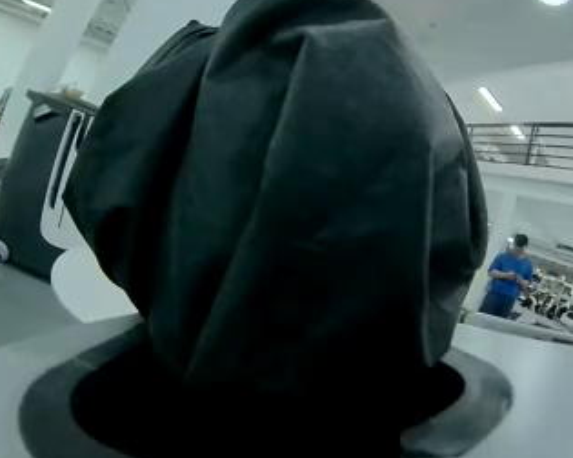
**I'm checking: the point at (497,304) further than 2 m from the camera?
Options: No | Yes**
Yes

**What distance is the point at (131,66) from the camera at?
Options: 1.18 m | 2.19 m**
2.19 m

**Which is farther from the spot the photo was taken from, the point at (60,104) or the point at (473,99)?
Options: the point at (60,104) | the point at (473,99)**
the point at (473,99)

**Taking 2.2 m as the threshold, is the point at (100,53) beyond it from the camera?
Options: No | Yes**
Yes

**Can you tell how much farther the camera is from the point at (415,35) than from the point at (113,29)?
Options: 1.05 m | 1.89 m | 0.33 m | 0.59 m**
1.89 m

